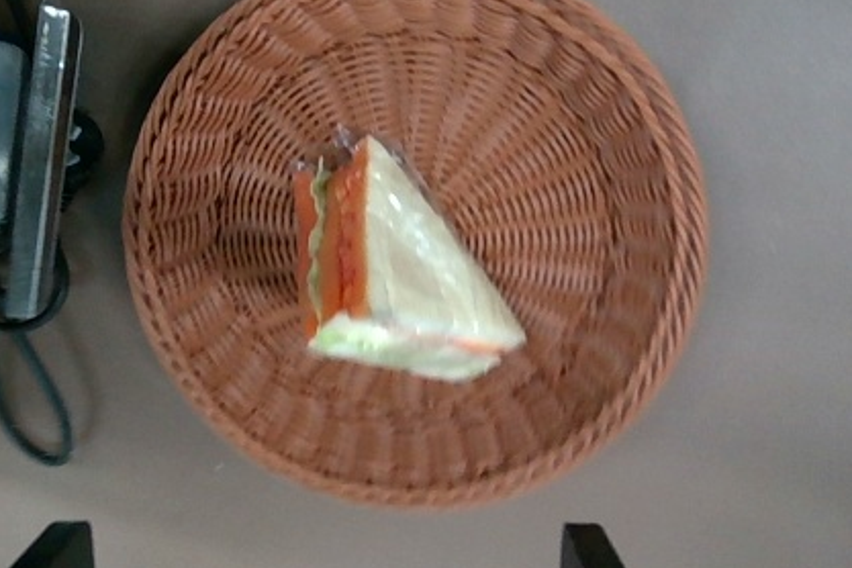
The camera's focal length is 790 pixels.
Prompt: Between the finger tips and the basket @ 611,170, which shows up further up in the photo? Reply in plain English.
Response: The basket @ 611,170 is further up in the photo.

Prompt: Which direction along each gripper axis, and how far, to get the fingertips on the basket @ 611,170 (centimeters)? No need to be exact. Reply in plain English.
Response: Using the gripper's own axes, the move from the fingertips to the basket @ 611,170 is 13 centimeters right, 7 centimeters up and 27 centimeters forward.

